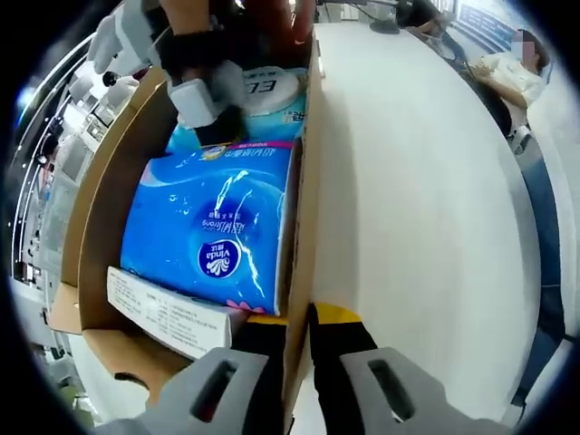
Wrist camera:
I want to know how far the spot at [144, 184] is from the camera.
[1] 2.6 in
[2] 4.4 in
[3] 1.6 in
[2] 4.4 in
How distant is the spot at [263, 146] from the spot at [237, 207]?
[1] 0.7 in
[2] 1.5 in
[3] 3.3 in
[2] 1.5 in
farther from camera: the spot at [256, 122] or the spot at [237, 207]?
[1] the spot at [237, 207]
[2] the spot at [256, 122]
[2] the spot at [256, 122]
